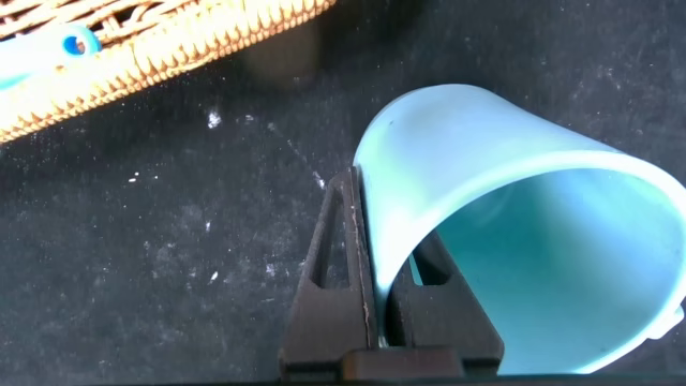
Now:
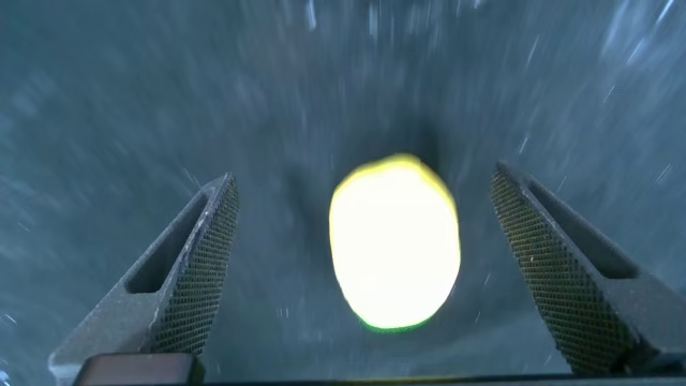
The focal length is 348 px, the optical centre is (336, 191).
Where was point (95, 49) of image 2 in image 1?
[34, 328]
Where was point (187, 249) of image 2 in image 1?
on the gripper
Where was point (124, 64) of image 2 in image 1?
[61, 334]
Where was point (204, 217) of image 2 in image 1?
on the gripper
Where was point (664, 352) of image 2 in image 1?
on the gripper
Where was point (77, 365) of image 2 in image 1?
on the gripper
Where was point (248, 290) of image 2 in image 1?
out of view
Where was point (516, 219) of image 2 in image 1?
on the gripper
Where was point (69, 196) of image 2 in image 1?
out of view
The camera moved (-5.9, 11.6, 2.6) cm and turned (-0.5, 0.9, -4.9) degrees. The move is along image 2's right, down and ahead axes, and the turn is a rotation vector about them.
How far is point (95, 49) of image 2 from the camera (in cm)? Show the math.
Same point in image 1: (34, 328)
Lens distortion: small
Without the rotation = (34, 328) rotated by (0.5, -0.9, 4.9) degrees = (15, 300)
Disparity in y = 300 - 49 = 251 px
Pixels from centre = 300 - 191 = 109 px
Depth = (focal length * move down - pixels from centre * move ahead) / disparity = (348 * 11.6 - 109 * 2.6) / 251 = (4036.8 - 283.4) / 251 = 3753.4 / 251 = 15.0 cm
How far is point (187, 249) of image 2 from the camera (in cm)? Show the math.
Same point in image 1: it moves with the camera, so can't triangulate
Depth ~ 8.8 cm
